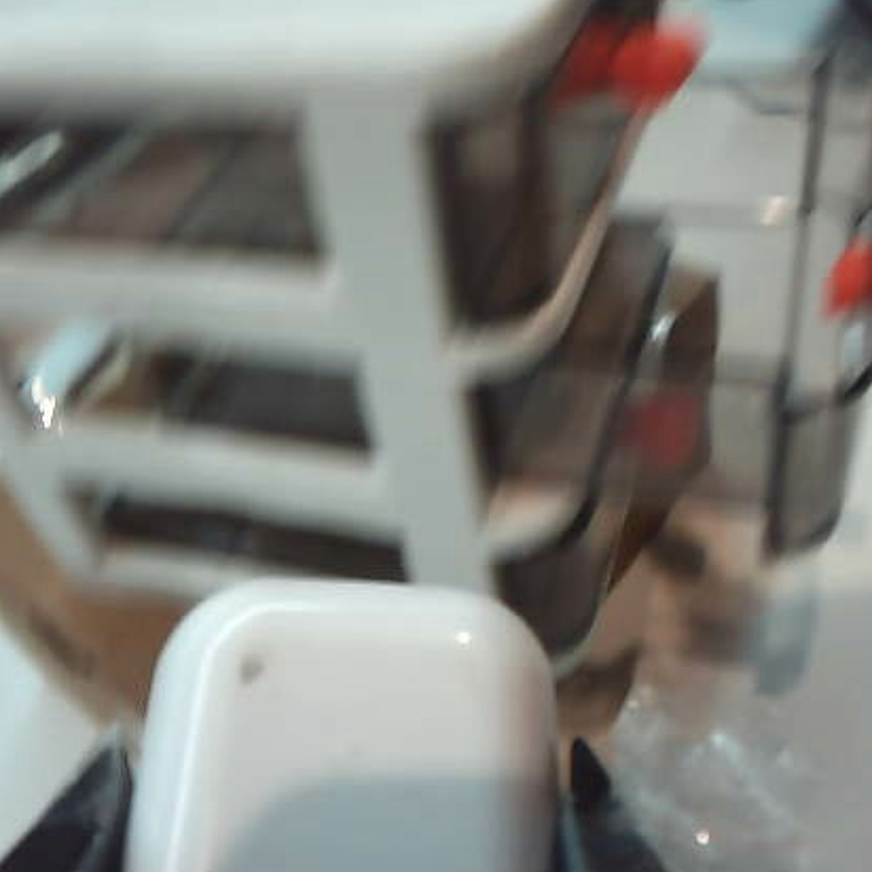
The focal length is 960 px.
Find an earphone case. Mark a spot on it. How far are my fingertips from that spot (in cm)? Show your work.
Where the fingertips would meet: at (345, 783), depth ≈ 9.5 cm
Earphone case: at (346, 754), depth ≈ 8.8 cm
Forward = object depth − fingertip depth = 8.8 − 9.5 = -0.7 cm
Right of the fingertips ≈ 0.1 cm
Down from the fingertips ≈ -0.5 cm
Total distance = √(forward² + right² + down²) = √((-0.7)² + 0.1² + (-0.5)²) = 0.9 cm
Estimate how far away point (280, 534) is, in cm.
26.5
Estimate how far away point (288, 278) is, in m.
0.186
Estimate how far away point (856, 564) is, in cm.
36.1
